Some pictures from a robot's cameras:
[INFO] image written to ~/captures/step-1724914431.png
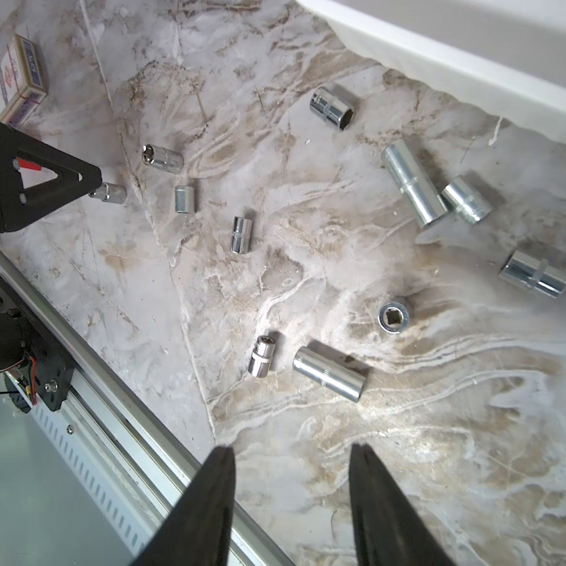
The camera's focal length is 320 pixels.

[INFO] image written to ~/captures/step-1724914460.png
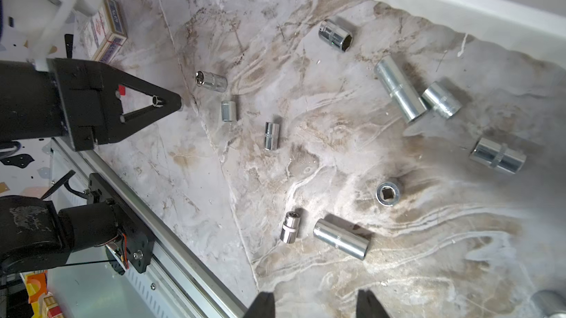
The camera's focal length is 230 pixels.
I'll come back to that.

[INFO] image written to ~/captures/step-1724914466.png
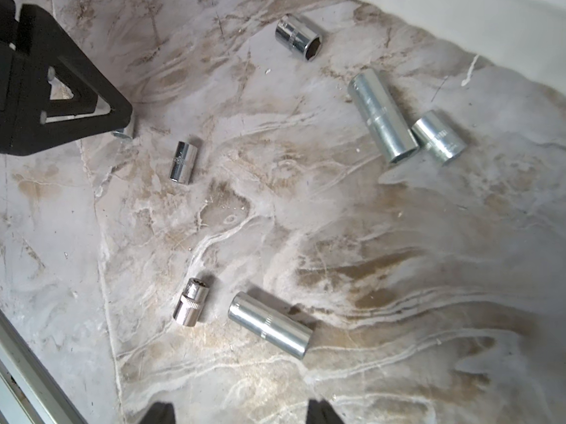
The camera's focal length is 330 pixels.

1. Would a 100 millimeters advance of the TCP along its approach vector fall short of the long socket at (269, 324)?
no
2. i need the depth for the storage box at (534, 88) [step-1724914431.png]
Estimated at 107 millimeters.
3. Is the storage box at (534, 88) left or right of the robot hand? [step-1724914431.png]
Easy: right.
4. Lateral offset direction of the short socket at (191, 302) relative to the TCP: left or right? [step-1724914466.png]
Left.
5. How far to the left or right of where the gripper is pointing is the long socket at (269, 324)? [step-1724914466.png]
Approximately 14 millimeters to the right.
